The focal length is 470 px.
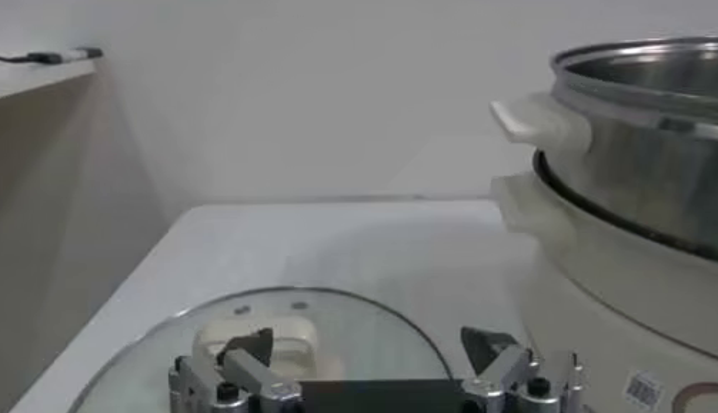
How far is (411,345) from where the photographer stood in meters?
0.386

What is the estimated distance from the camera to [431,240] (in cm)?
55.3

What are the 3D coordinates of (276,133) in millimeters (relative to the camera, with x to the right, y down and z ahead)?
(-112, -97, 630)

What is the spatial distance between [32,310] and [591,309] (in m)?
0.827

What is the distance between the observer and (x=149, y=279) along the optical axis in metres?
0.492

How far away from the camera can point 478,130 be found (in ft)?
2.030

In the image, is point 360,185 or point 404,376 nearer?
point 404,376

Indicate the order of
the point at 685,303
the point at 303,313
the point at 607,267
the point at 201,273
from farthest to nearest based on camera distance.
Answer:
the point at 201,273
the point at 303,313
the point at 607,267
the point at 685,303

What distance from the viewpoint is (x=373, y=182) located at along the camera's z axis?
651 millimetres

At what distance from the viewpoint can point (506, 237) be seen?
55.0 cm

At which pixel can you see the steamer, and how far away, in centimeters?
(683, 187), 22.7 centimeters

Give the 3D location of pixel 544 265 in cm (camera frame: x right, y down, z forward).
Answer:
(13.6, 4.3, 34.7)

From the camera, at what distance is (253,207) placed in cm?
64.7

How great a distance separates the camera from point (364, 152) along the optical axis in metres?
0.636

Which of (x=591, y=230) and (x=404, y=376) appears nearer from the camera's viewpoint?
(x=591, y=230)

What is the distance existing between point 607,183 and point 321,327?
0.252 m

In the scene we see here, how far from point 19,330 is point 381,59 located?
73.9 centimetres

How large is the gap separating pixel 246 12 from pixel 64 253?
1.508 feet
